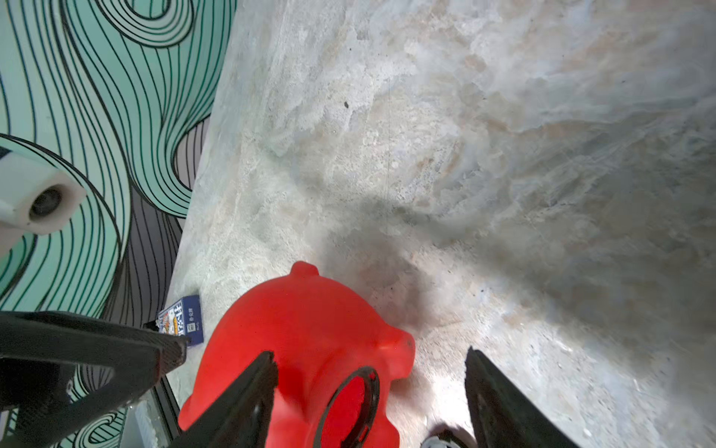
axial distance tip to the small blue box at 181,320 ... 16.9 centimeters
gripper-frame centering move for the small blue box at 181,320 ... left: 23.5 centimeters and down: 16.0 centimeters
